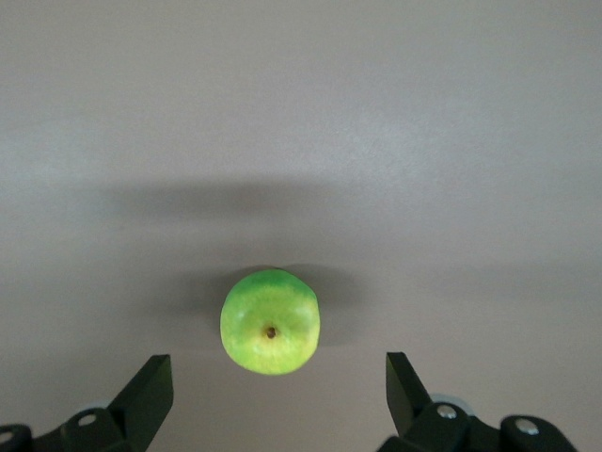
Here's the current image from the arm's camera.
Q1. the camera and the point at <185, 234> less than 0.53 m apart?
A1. yes

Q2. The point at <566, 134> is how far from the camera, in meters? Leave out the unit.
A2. 0.303

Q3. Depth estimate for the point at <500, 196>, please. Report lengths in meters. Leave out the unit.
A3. 0.311

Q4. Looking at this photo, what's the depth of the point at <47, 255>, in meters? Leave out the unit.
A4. 0.325

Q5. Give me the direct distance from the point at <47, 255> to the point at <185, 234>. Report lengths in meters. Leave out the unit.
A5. 0.129

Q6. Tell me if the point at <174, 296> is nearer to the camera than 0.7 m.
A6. yes

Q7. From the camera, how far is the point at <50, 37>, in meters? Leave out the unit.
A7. 0.299

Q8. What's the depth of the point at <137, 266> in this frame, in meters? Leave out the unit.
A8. 0.325

